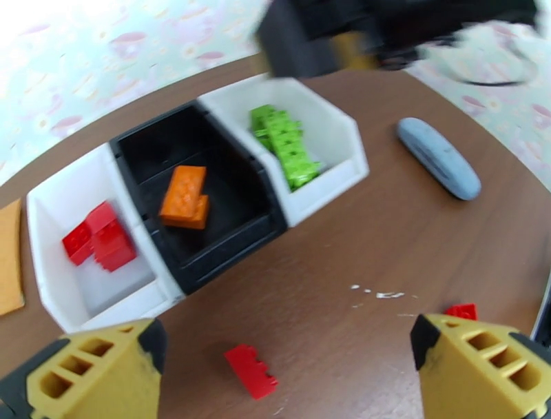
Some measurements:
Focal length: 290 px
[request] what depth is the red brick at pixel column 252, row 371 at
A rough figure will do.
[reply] 0.20 m
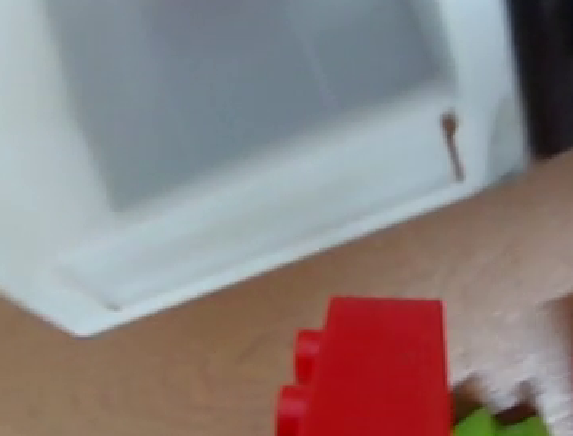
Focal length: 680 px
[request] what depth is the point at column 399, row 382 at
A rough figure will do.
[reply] 0.09 m
